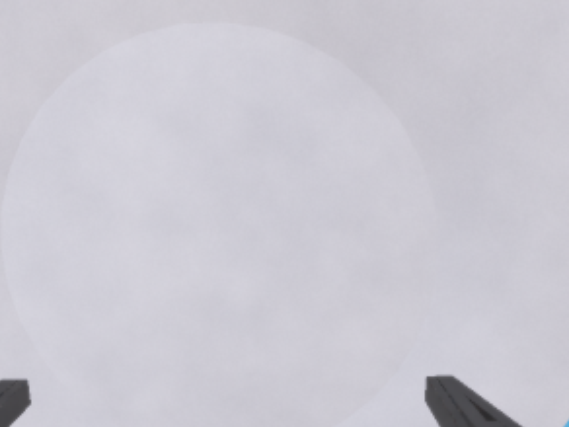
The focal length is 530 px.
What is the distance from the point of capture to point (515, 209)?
0.174m

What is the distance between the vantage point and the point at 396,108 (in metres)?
0.177

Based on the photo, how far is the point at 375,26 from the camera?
17.1cm

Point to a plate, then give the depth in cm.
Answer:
[219, 188], 18.2 cm

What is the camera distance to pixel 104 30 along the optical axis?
0.175 metres
